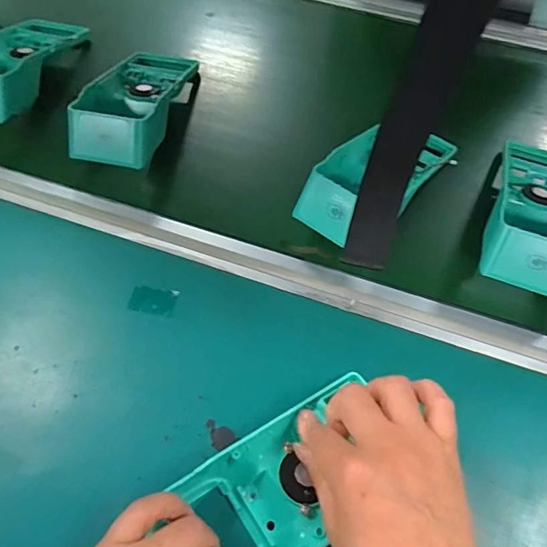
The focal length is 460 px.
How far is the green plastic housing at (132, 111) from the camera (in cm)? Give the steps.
Edge pixels: (69, 155), (198, 62)
Actual size ~ 17.3 cm
Apparent size = sqrt((198 - 69)**2 + (155 - 62)**2) = 159 px
Depth = focal length * actual size / apparent size = 460 * 17.3 / 159 = 50.1 cm
